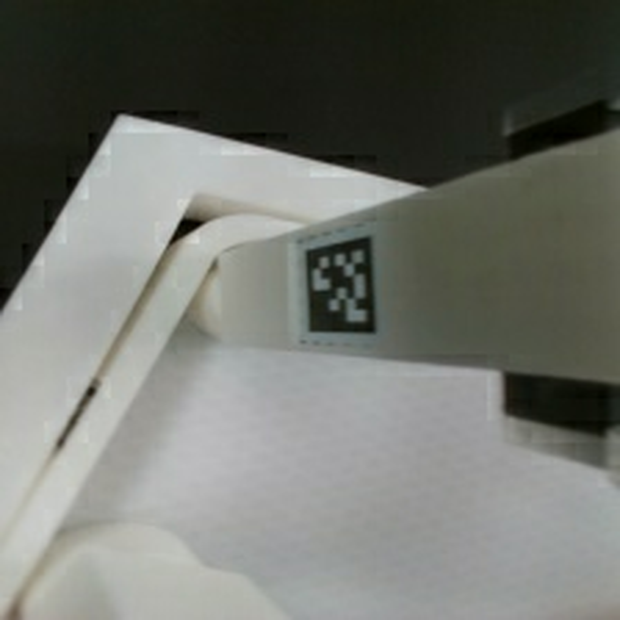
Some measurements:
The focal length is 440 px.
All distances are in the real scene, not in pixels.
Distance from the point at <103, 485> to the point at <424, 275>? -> 12.5 centimeters
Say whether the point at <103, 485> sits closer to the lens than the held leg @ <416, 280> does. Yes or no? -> no
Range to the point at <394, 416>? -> Maybe 18.4 centimeters.
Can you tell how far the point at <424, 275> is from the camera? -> 7.1 centimeters from the camera.
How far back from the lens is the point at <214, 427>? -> Looks like 17.0 centimeters.
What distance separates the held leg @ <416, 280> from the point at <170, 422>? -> Just about 11.3 centimeters.
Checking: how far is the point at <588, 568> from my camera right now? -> Depth: 19.9 centimeters.
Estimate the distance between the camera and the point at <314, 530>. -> About 17.5 centimeters.
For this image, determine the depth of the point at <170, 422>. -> Roughly 16.6 centimeters from the viewpoint.
